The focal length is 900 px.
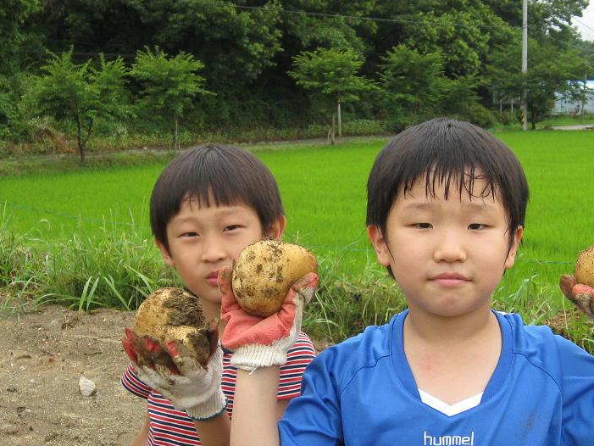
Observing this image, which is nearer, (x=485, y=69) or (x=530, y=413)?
(x=530, y=413)

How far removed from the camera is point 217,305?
1.77m

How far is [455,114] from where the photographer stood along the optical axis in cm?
3622

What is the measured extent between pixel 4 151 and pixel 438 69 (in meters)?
16.9

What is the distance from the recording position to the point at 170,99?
2472 centimetres

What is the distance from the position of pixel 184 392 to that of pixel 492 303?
3809 millimetres

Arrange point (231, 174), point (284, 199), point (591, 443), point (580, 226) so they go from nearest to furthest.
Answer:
point (591, 443)
point (231, 174)
point (580, 226)
point (284, 199)

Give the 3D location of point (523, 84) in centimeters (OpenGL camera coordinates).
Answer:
(950, 581, -3772)

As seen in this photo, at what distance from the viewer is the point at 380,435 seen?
4.33 ft

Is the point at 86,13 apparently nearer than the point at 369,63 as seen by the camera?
Yes

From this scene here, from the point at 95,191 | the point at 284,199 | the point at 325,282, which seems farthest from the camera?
the point at 95,191

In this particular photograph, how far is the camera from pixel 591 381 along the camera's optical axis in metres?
1.33

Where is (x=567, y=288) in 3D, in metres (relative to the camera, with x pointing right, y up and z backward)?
(0.39, -0.10, -1.29)

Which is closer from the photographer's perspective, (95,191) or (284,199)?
(284,199)

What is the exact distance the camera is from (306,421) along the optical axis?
1357mm

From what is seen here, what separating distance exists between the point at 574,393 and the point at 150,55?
24.8 m

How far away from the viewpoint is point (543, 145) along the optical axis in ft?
84.4

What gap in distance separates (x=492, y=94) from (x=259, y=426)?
39501mm

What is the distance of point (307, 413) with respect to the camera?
4.48 ft

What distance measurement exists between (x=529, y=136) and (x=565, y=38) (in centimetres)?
1729

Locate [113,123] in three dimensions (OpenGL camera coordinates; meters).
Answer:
(-5.24, 2.85, -26.00)

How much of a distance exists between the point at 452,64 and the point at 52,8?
17.3 metres

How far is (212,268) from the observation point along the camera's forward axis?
172 cm
